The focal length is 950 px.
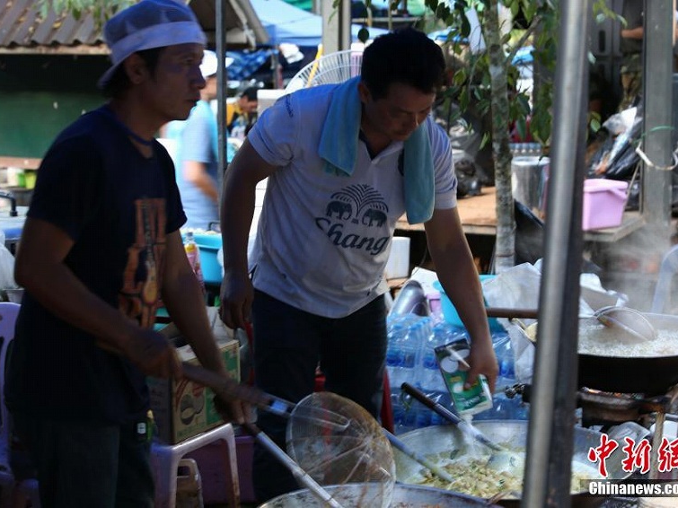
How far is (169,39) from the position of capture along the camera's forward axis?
88.6 inches

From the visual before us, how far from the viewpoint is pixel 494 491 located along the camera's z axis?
3.03 meters

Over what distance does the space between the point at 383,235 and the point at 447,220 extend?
0.85ft

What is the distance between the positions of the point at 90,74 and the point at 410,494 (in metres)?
6.54

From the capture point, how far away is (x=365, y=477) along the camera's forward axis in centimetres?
258

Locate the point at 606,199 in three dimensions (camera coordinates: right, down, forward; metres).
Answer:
(1.81, -0.37, 6.39)

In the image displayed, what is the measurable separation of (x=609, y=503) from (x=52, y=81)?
685cm

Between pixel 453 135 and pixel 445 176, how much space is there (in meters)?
4.89

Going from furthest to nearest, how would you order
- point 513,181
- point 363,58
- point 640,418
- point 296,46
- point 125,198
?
point 296,46
point 513,181
point 640,418
point 363,58
point 125,198

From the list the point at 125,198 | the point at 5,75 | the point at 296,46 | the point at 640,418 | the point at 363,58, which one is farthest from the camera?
the point at 296,46

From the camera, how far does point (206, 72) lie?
5.76 meters

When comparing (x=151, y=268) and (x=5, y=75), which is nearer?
(x=151, y=268)

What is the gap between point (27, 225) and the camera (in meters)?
2.08

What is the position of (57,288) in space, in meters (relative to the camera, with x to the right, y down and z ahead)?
(-0.61, 0.08, 2.06)

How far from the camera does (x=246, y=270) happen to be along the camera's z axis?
295 centimetres

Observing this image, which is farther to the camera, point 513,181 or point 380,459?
point 513,181

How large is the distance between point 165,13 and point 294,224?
0.87m

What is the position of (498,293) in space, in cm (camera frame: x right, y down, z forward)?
(83, 20, 493)

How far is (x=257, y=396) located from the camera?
7.52 ft

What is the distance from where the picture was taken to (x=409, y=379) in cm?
467

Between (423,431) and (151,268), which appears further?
(423,431)

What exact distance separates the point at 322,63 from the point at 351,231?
98.1 inches

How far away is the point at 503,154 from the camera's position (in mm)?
5526
